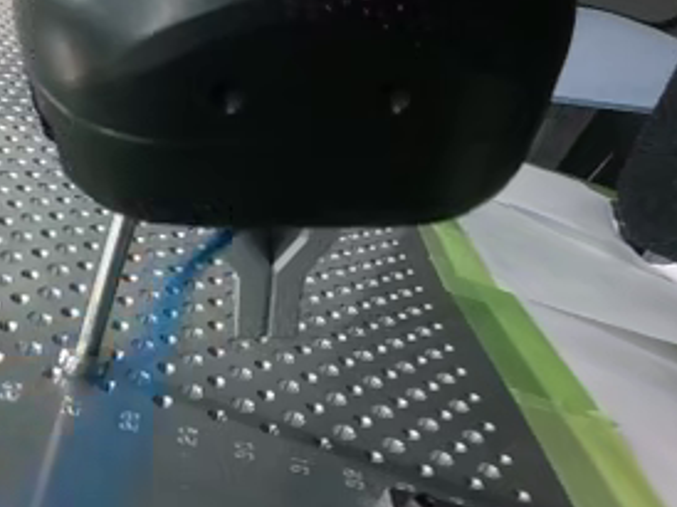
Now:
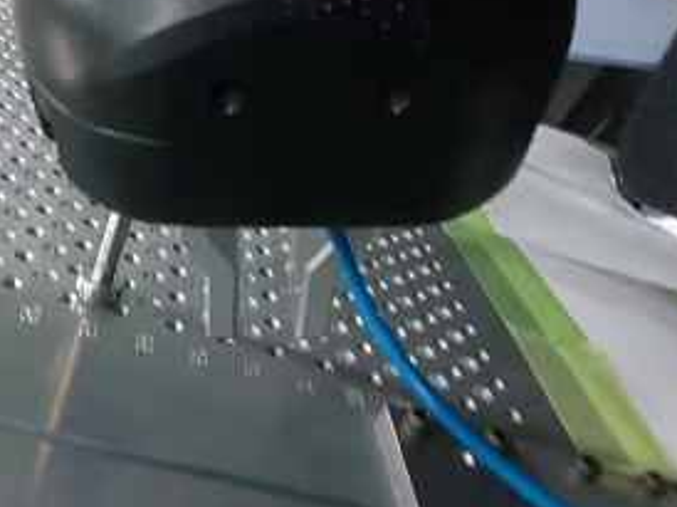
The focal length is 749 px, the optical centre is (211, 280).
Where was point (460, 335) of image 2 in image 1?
[463, 403]
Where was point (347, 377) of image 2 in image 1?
[345, 455]
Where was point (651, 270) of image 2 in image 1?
[656, 324]
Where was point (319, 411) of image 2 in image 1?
[316, 496]
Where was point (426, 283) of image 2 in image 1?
[426, 345]
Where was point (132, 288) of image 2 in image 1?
[119, 359]
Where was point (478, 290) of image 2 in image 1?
[480, 352]
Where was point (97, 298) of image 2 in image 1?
[82, 371]
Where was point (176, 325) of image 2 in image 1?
[164, 400]
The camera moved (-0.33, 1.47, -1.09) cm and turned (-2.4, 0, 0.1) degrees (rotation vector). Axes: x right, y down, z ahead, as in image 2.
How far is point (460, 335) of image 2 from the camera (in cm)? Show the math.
Match in image 1: (463, 403)
Lens distortion: small
Without the rotation = (463, 403) rotated by (2.4, 0, -0.1) degrees = (462, 371)
Parallax in y = 371 − 335 = 36 px
Pixels from centre = 371 − 280 = 91 px
Depth = (focal length × move down − pixels from centre × move ahead) ÷ parallax = (749 × 1.47 − 91 × (-1.09)) ÷ 36 = (1101.03 − (-99.19)) ÷ 36 = 1200.22 ÷ 36 = 33.3 cm
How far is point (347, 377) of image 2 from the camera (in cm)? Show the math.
Match in image 1: (345, 455)
Lens distortion: small
Without the rotation = (345, 455) rotated by (2.4, 0, -0.1) degrees = (344, 422)
Parallax in y = 422 − 377 = 45 px
Pixels from centre = 422 − 280 = 142 px
Depth = (focal length × move down − pixels from centre × move ahead) ÷ parallax = (749 × 1.47 − 142 × (-1.09)) ÷ 45 = (1101.03 − (-154.78)) ÷ 45 = 1255.81 ÷ 45 = 27.9 cm
